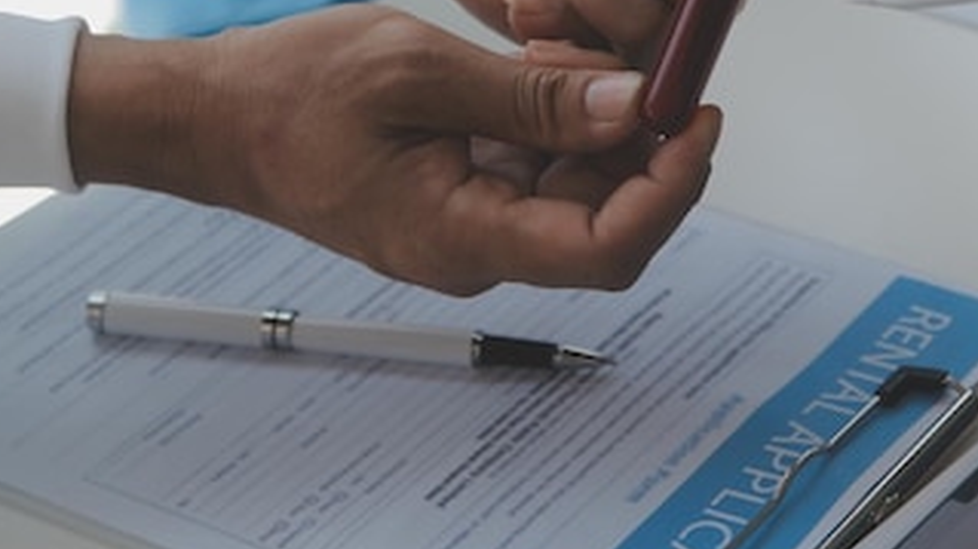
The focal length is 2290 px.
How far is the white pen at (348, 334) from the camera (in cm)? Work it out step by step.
Edges: (84, 311), (599, 368)
Actual span parallel to the image plane ≈ 18.4 cm
Span in pixels = √((599 - 84)² + (368 - 311)²) = 518 px
Distance = focal length · actual span / span in pixels = 2290 · 18.4 / 518 = 81.3 cm
